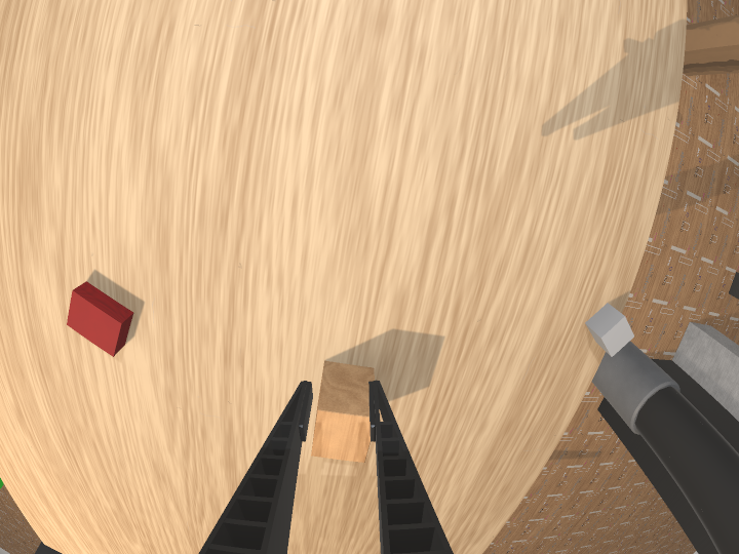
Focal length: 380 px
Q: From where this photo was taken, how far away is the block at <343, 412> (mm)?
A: It's 295 millimetres away.
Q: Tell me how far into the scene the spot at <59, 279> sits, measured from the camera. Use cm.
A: Roughly 32.5 centimetres from the viewpoint.
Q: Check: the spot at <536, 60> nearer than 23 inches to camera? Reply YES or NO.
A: YES
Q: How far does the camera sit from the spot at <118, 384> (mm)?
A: Estimated at 372 millimetres.
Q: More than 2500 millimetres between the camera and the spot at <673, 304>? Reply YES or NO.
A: NO
